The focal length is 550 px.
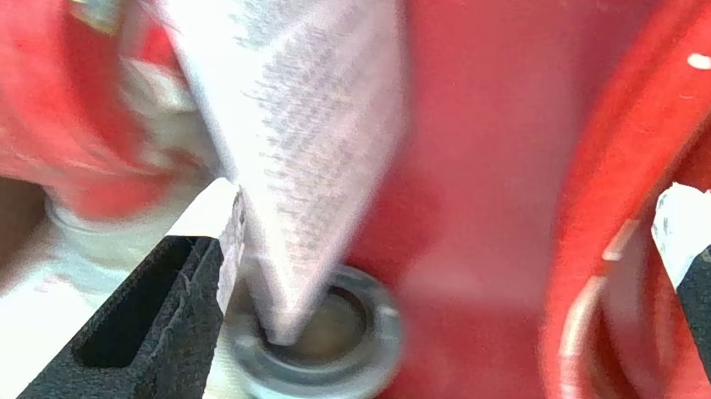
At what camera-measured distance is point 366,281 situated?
0.34m

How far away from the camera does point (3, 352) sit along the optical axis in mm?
304

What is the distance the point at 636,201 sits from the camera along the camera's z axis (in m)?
0.14

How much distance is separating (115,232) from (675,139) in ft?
0.67

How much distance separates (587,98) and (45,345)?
0.981ft

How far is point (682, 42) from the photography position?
0.13 metres

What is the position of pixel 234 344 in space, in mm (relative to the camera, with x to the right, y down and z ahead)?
(-69, 84, 319)

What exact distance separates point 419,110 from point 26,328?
9.07 inches

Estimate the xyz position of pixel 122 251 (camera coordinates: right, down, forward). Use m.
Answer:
(-0.095, 0.022, 0.234)

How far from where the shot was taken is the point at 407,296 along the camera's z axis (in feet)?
1.22

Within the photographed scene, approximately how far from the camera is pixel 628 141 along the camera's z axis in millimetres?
142

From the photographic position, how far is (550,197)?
0.28 metres

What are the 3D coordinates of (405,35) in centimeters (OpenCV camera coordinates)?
(2.3, -7.3, 24.5)

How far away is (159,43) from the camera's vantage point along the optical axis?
0.19 meters

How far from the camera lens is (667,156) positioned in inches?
5.43
